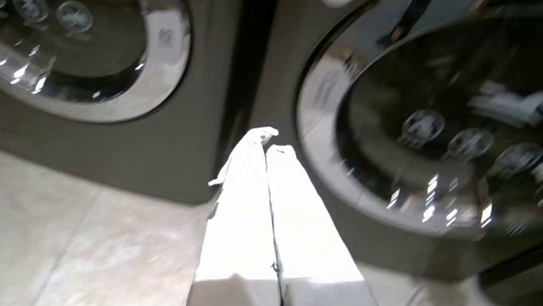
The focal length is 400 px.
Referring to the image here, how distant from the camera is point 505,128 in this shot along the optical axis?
0.676 m

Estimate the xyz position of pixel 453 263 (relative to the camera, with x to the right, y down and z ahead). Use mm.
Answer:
(455, 280, 1043)

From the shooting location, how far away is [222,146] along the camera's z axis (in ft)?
3.049

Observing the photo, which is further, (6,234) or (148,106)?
(6,234)

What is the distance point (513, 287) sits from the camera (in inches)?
41.33

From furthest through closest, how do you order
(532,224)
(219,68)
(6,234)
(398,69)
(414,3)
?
1. (6,234)
2. (532,224)
3. (219,68)
4. (398,69)
5. (414,3)

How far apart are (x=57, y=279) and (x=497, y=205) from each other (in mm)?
1012

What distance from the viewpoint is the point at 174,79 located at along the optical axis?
0.731 m

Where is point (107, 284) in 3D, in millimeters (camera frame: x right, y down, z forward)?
(-422, 337, 961)

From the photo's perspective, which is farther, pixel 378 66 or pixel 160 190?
pixel 160 190

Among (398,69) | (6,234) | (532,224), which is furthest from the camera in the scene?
(6,234)

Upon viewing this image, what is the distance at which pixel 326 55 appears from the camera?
0.620 metres

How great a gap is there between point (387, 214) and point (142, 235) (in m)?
0.638

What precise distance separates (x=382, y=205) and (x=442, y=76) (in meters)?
0.328

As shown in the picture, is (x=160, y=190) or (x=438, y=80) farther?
(x=160, y=190)

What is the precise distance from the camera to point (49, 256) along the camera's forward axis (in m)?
0.970

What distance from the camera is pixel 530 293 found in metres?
1.039

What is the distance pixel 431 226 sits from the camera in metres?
0.866

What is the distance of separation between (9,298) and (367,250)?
913 millimetres

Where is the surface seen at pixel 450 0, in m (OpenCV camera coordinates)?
(0.217, -0.186, 0.526)

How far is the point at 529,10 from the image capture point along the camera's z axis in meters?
0.522

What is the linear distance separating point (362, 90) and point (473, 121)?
0.606 ft

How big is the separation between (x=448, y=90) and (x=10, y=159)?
1.150 meters
